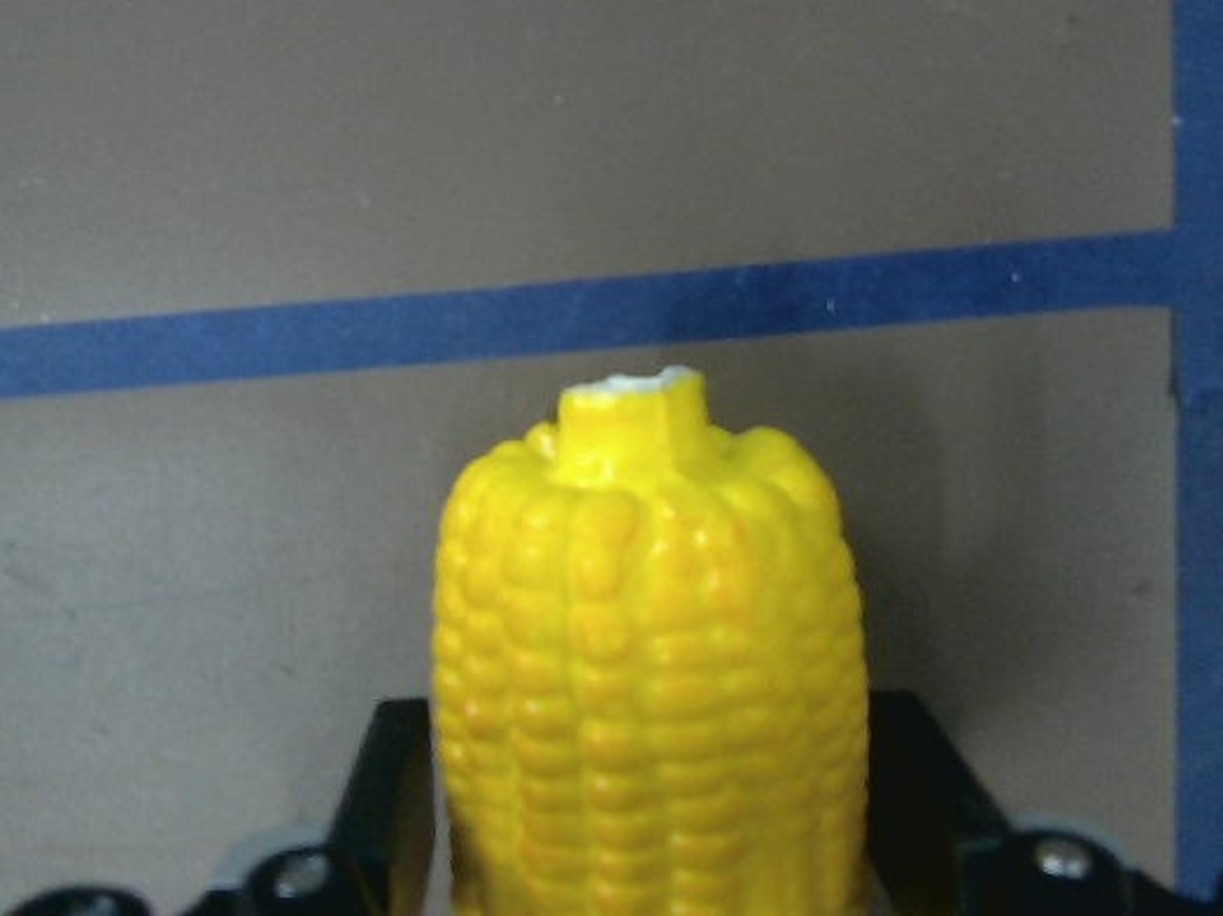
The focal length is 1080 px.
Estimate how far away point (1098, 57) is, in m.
0.143
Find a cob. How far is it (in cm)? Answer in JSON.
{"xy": [644, 658], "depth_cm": 11.2}
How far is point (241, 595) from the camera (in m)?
0.157
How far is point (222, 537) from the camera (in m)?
0.156
